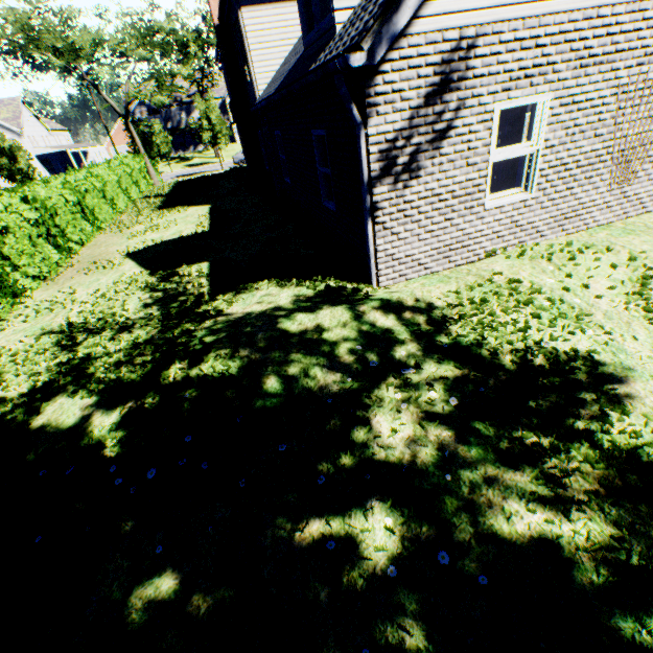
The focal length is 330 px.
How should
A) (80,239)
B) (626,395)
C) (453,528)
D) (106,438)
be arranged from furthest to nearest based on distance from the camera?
(80,239) > (106,438) > (626,395) > (453,528)

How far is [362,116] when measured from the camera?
15.8ft

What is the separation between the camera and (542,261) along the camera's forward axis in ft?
18.2

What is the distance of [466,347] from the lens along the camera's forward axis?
14.2ft

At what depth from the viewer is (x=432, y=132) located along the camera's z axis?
5.03 metres

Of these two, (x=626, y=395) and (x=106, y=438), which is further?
(x=106, y=438)

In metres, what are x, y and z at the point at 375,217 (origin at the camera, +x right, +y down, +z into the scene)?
(0.80, -1.77, 5.43)

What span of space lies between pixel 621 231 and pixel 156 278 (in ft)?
34.4

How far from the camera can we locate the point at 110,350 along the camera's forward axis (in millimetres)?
5690

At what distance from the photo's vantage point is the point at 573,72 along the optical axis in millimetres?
5221

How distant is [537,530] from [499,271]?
3.95 meters

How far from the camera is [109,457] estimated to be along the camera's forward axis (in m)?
3.78

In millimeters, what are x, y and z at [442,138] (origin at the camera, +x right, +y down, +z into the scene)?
(1783, -2891, 5125)

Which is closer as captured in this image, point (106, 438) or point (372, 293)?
point (106, 438)

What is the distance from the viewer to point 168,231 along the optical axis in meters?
13.0

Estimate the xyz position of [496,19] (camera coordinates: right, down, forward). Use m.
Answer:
(2.33, -4.20, 4.55)

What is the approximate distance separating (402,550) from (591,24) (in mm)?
7445

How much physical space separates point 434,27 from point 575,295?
13.5ft

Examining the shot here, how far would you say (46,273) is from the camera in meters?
10.2

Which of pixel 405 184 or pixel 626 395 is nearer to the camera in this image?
pixel 626 395

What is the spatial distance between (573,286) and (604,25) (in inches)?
156

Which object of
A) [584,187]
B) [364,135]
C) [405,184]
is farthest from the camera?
[584,187]

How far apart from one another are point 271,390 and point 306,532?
161cm
